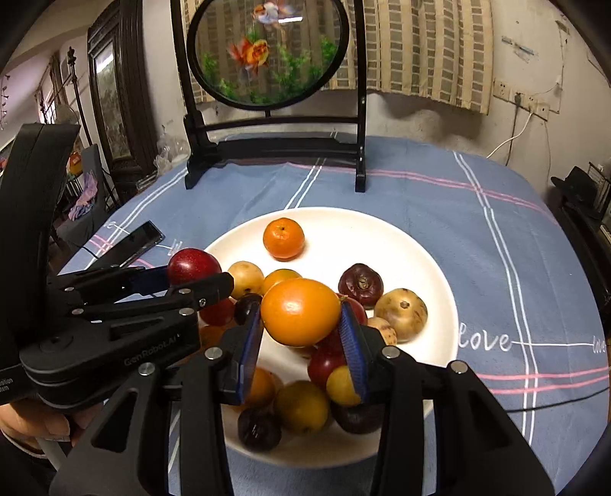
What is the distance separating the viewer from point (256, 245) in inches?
10.33

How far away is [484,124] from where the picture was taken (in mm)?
667

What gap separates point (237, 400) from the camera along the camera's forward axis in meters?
0.060

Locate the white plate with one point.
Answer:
(401, 233)

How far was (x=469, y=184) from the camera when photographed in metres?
0.332

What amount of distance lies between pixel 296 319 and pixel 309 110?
1059 millimetres

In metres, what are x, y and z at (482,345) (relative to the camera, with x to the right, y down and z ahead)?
(0.166, 0.090, 0.157)

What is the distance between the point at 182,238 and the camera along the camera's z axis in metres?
0.303

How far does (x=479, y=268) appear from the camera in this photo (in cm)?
21.7

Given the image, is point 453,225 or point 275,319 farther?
point 453,225

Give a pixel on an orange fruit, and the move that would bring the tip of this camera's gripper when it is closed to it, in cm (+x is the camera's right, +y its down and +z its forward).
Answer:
(300, 312), offset (-0.2, -0.9, -3.1)

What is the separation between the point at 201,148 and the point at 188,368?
1.621 feet

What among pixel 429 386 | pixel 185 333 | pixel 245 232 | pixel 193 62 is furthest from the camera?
pixel 193 62

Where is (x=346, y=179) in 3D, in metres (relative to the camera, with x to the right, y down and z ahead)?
(0.077, -0.122, 0.396)

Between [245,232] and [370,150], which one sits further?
[370,150]

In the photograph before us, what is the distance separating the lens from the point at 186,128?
1.285 ft

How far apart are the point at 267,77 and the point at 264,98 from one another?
0.041 m

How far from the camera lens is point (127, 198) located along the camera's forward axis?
143.0 cm

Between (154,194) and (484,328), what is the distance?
1.877ft
